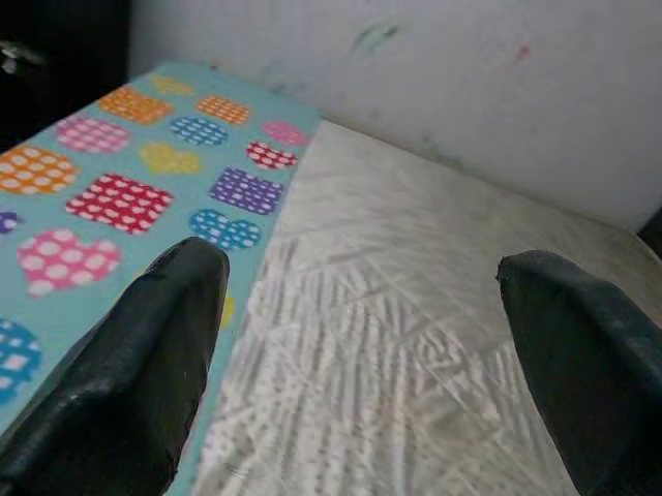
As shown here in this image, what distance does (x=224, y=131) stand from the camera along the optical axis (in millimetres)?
1002

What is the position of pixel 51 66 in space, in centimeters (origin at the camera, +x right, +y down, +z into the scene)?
(-64.2, -40.5, 97.4)

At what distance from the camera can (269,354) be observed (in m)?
0.558

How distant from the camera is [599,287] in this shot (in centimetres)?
7.5

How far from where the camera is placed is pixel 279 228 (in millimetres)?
788

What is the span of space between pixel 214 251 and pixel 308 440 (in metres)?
0.451

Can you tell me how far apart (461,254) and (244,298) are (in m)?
0.534

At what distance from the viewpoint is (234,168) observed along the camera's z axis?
35.18 inches

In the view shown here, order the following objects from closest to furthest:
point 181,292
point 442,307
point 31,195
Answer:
1. point 181,292
2. point 31,195
3. point 442,307

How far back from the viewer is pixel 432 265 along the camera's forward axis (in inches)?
34.36

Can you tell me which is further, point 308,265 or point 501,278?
point 308,265

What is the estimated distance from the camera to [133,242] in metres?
0.638

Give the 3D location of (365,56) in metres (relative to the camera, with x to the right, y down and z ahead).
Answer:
(0.103, -0.545, 1.234)

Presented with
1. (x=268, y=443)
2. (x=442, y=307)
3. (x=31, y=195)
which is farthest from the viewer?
(x=442, y=307)

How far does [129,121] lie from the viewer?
889 millimetres

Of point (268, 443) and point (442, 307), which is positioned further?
point (442, 307)

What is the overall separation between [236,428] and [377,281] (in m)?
0.375

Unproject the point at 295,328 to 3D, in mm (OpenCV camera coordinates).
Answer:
(-51, 124, 610)

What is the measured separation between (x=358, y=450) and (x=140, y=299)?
491 mm

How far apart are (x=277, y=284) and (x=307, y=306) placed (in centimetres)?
6.0

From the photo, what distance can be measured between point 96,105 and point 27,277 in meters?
0.500

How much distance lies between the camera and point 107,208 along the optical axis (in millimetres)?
674

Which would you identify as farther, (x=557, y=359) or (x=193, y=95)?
(x=193, y=95)
